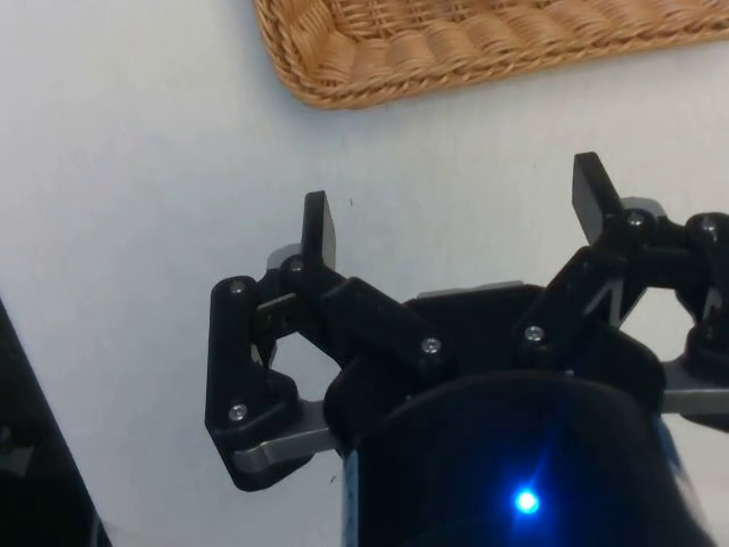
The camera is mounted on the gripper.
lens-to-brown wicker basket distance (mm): 410
